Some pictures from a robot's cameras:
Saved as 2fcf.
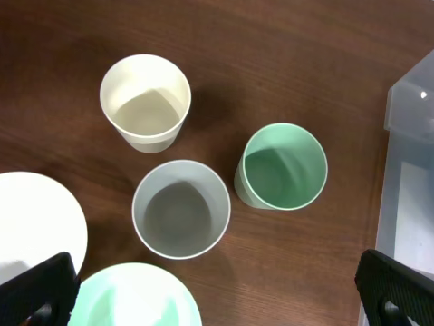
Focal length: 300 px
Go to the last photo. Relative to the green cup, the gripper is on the left.
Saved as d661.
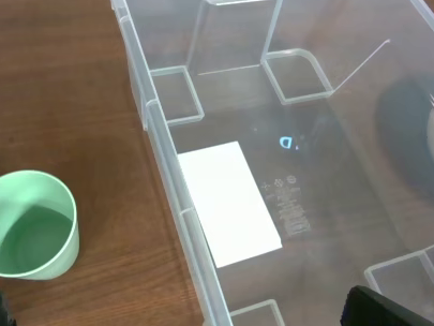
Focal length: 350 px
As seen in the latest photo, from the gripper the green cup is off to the left.
